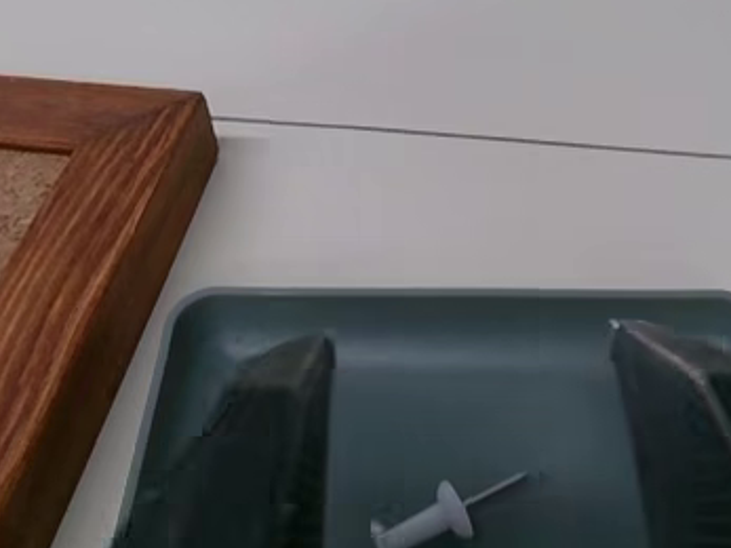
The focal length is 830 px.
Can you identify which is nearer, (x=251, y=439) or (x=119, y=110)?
(x=251, y=439)

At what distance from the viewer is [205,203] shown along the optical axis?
17.4 centimetres

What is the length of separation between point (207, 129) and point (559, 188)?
76 millimetres

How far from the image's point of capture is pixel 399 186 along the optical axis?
6.90 inches

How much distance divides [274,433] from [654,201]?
12.5 cm

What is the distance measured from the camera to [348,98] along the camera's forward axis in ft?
0.637

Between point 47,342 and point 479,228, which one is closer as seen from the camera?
point 47,342

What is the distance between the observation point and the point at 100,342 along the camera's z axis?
0.143 metres

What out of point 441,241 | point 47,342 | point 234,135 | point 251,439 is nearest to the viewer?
point 251,439

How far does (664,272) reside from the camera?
0.521 ft

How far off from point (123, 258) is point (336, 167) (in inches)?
2.06

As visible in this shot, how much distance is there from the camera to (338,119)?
0.190 m

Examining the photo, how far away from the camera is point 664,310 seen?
143 mm

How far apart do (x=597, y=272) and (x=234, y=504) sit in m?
0.111

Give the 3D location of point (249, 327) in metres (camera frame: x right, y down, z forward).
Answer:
(-0.021, 0.010, 0.149)

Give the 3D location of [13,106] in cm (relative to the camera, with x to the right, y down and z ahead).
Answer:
(-7.4, -3.5, 17.6)

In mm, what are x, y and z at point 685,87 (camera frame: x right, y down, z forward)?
(77, -45, 195)

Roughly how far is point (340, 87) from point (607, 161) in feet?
0.212

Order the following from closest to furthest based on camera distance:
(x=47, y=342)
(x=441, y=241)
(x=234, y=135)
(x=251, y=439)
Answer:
1. (x=251, y=439)
2. (x=47, y=342)
3. (x=441, y=241)
4. (x=234, y=135)

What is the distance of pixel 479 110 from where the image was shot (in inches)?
7.52

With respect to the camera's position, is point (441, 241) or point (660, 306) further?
point (441, 241)

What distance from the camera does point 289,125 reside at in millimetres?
188

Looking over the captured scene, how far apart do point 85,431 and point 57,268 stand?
2.8 centimetres
